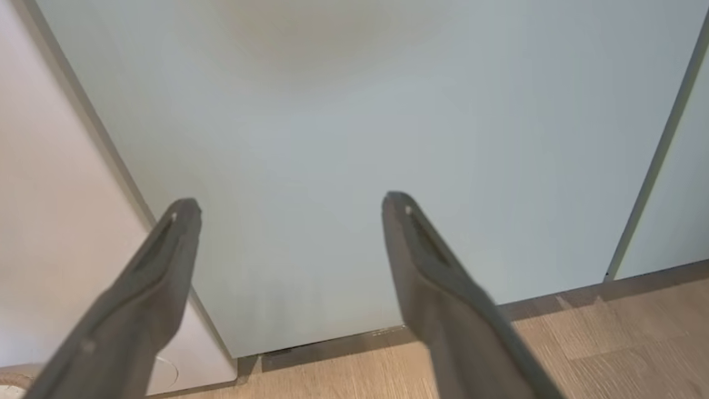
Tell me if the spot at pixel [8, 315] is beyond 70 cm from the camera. No
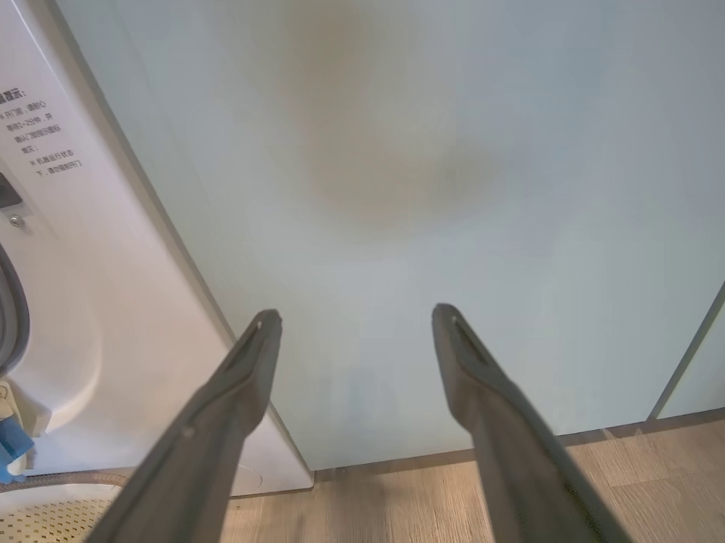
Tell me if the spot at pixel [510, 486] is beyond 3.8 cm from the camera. Yes
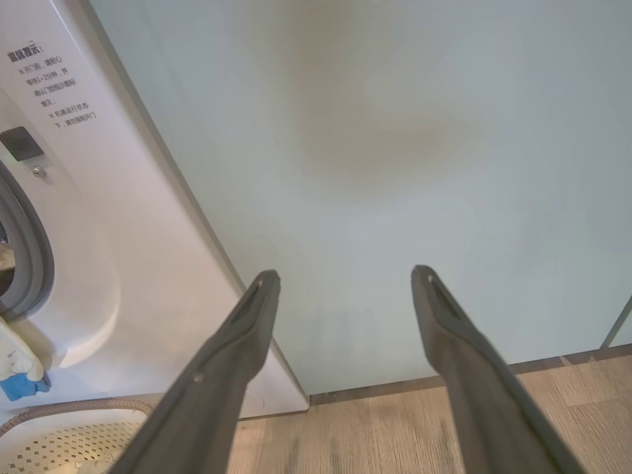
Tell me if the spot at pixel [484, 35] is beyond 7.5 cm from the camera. Yes
